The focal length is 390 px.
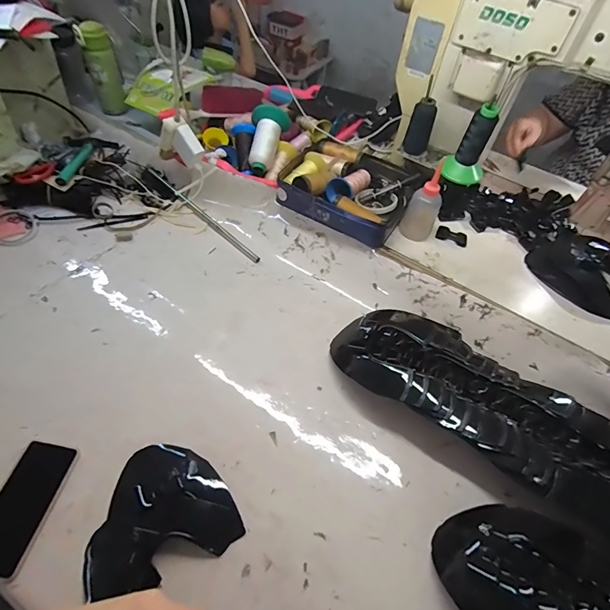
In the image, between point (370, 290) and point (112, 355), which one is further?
point (370, 290)

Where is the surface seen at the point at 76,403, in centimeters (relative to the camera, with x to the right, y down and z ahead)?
(-36.6, 15.8, 62.6)

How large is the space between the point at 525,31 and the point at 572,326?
515 mm

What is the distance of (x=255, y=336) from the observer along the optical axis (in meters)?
0.721

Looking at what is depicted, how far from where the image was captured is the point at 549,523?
52.5 cm

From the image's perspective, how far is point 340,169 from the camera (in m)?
0.846

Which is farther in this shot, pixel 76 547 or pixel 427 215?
pixel 427 215

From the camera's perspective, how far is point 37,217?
851 mm

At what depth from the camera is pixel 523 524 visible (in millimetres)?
535

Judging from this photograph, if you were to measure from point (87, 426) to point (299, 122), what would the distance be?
0.873m

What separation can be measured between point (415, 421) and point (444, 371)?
0.321 ft

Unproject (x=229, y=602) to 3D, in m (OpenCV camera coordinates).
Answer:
(-0.095, 0.370, 0.487)

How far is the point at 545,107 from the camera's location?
1028mm

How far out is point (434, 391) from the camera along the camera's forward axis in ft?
2.017

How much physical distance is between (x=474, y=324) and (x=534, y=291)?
0.134 m

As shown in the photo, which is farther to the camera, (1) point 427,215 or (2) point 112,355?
(1) point 427,215

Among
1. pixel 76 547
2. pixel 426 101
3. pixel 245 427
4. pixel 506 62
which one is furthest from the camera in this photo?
pixel 426 101

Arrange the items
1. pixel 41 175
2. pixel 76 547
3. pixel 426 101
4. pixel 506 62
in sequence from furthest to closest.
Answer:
pixel 41 175, pixel 426 101, pixel 506 62, pixel 76 547

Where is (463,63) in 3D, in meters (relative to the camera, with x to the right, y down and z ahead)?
(0.292, -0.446, 0.722)

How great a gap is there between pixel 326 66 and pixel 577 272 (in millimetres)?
1711

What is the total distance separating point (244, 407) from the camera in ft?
2.100

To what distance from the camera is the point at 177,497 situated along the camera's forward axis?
52.7 centimetres

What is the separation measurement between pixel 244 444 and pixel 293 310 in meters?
0.279
